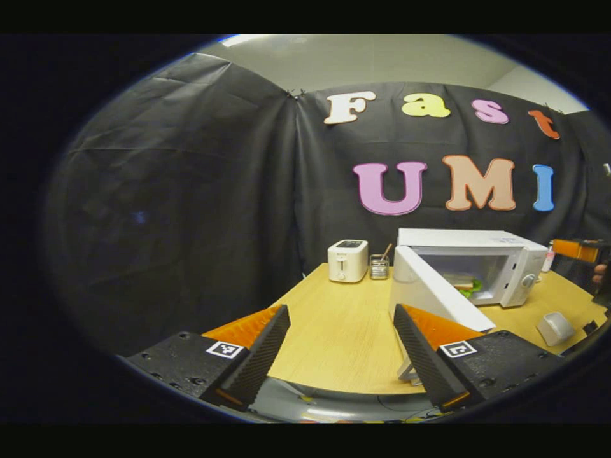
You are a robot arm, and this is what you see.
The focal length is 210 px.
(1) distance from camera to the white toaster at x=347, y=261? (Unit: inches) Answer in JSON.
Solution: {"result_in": 26.8}
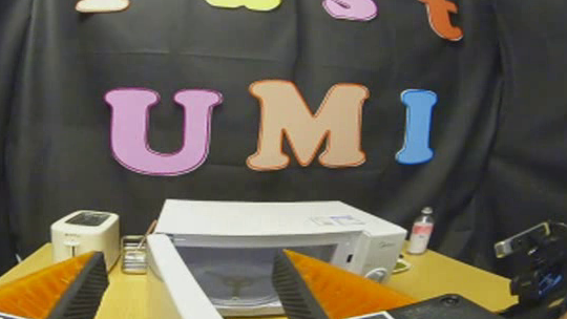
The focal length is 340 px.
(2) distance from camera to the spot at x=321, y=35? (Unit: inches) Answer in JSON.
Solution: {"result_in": 36.1}
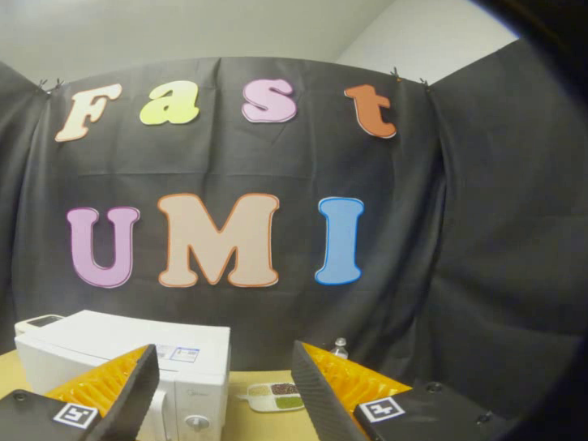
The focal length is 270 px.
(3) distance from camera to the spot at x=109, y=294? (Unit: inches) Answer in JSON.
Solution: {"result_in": 24.5}
